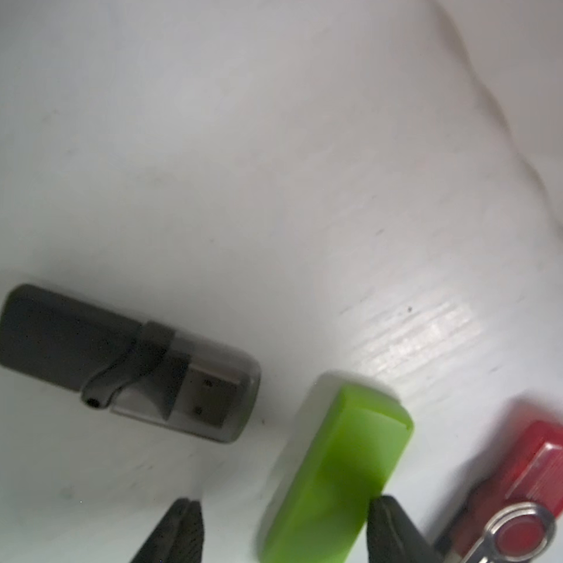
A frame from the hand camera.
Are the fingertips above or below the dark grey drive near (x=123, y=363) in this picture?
Below

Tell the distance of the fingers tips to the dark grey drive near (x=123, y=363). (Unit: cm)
~5.2 centimeters

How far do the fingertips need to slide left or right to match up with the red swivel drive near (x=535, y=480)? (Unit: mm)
Right 60 millimeters

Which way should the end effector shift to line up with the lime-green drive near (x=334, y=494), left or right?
Right

